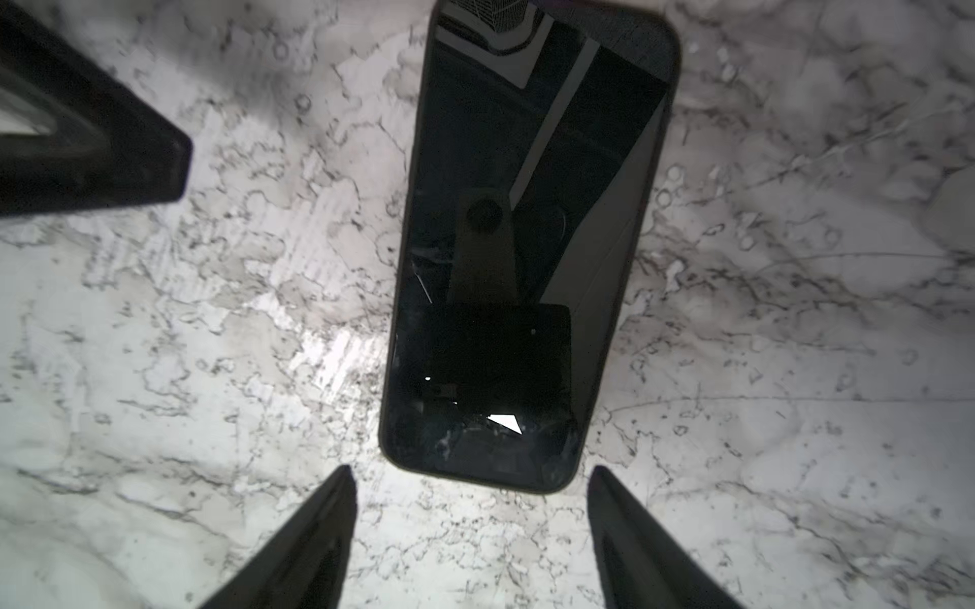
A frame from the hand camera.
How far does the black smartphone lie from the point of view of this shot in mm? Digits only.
112
